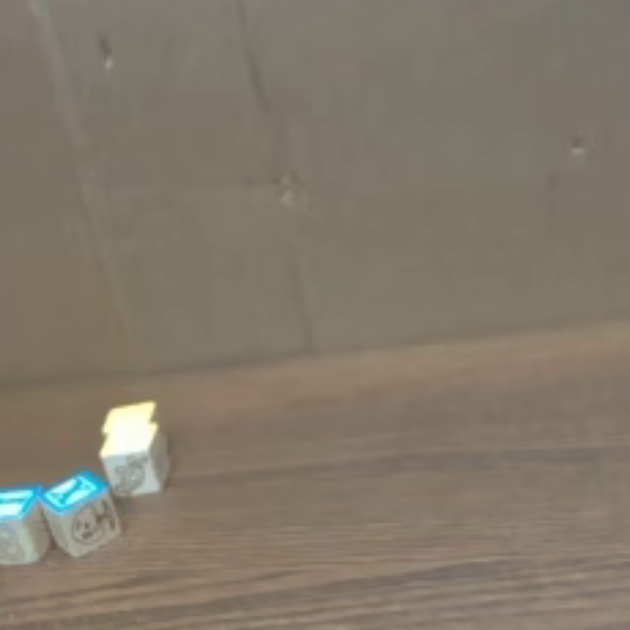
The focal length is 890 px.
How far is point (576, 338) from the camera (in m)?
0.590
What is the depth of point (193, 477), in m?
0.527
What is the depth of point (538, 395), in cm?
53.1
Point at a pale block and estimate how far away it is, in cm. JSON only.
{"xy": [78, 499], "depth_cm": 46.9}
